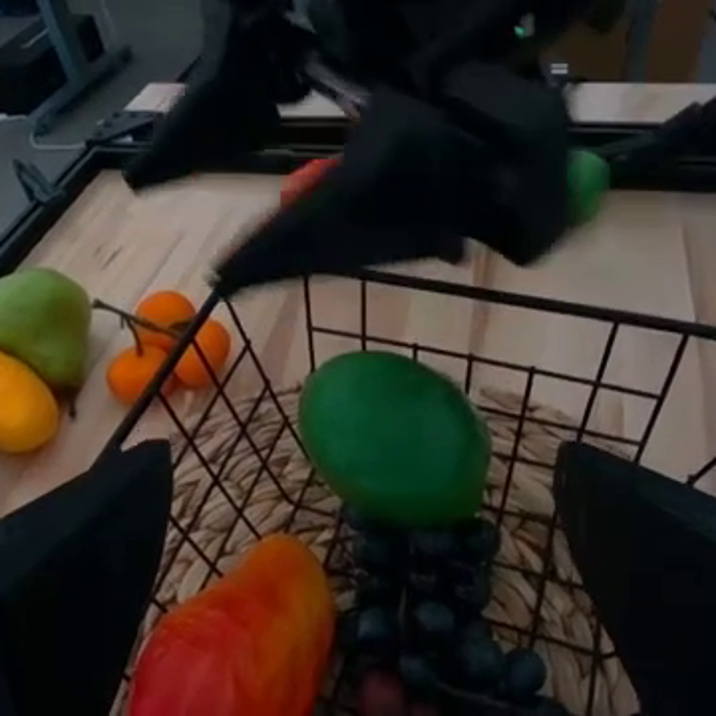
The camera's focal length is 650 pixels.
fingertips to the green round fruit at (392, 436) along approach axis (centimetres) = 10.6
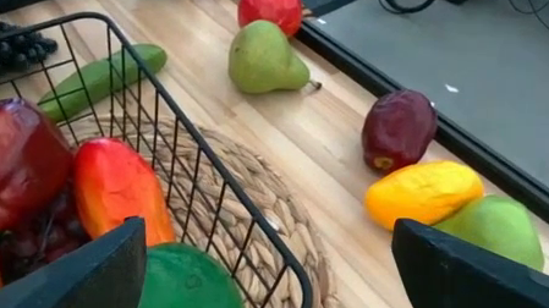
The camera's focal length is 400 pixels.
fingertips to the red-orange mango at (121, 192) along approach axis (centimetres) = 14.8
